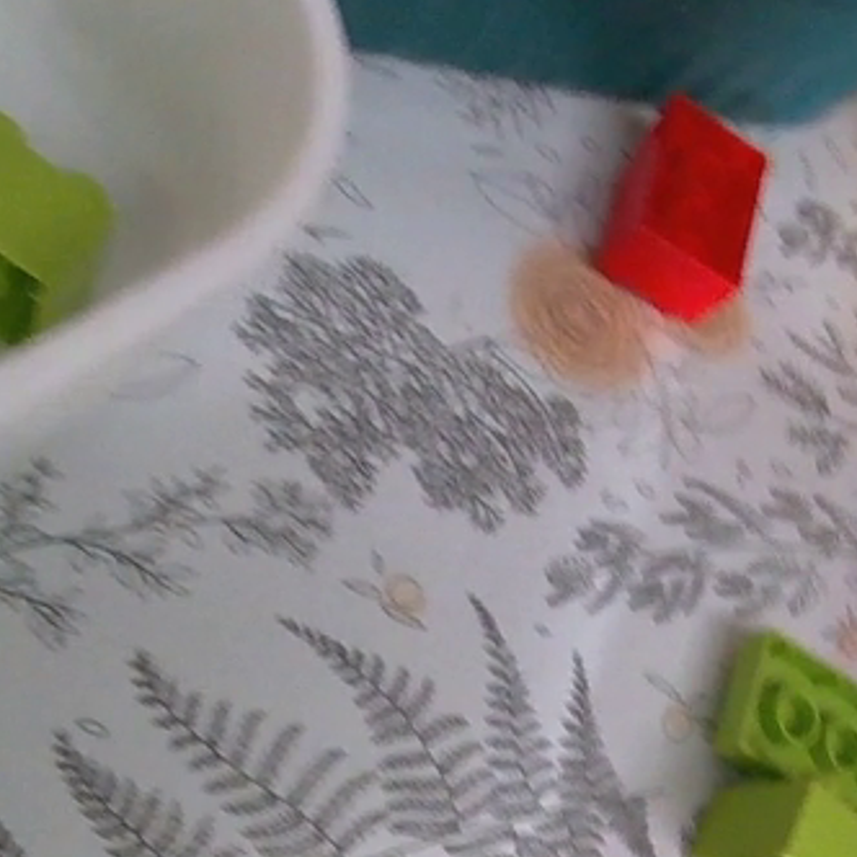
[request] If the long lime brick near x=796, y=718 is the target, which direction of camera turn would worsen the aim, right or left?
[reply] left
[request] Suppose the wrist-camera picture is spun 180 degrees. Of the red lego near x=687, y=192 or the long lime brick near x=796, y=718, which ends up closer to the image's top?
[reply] the long lime brick
